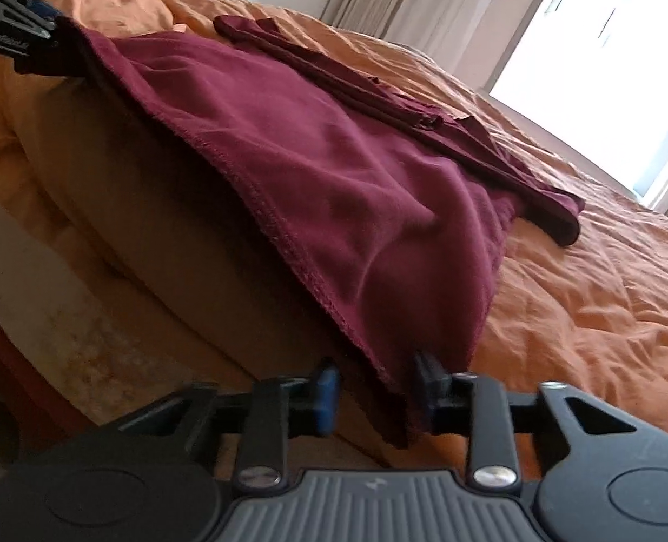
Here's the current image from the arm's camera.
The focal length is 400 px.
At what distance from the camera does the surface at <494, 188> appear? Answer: ~372 mm
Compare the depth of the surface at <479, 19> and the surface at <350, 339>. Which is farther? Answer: the surface at <479, 19>
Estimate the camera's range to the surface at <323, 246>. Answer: ~150 mm
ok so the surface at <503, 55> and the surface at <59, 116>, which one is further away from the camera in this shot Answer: the surface at <503, 55>
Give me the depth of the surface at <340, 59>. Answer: ~672 mm
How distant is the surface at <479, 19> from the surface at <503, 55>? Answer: ~324 mm
